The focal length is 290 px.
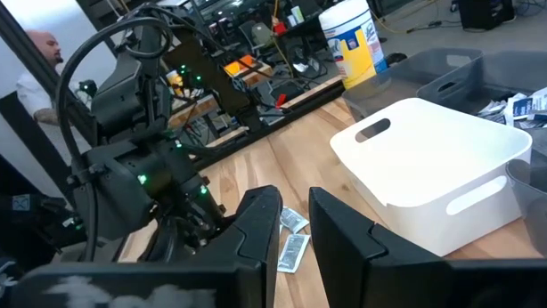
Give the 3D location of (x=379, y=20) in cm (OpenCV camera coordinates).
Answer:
(172.0, -215.2, 468.4)

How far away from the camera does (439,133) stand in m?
0.38

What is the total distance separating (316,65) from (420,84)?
3.20 m

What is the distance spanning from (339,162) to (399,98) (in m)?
0.18

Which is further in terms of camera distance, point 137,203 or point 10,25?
point 10,25

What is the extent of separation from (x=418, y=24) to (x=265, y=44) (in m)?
2.12

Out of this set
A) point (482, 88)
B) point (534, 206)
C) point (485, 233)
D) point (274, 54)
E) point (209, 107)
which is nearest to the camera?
point (534, 206)

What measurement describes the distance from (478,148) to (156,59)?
37.5cm

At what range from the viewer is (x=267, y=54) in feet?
12.28

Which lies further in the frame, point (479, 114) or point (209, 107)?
point (209, 107)

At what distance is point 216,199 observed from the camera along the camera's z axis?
0.60 meters

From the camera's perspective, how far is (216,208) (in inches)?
13.20

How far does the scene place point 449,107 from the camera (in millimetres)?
446

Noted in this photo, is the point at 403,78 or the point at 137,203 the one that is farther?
the point at 403,78

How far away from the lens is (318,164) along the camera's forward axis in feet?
1.77

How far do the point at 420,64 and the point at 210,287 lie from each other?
62.1 cm

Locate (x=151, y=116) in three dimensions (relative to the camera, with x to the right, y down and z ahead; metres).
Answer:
(-0.119, -0.037, 0.281)

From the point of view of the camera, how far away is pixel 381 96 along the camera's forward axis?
569 millimetres

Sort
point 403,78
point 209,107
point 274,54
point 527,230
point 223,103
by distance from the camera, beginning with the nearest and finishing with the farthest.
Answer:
point 527,230 < point 403,78 < point 223,103 < point 209,107 < point 274,54

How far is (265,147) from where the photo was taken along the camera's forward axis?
728mm

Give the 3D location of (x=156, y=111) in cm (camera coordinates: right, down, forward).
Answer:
(-11.7, -4.2, 28.9)

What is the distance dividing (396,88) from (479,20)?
3.31 metres

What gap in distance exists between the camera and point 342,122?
643 mm
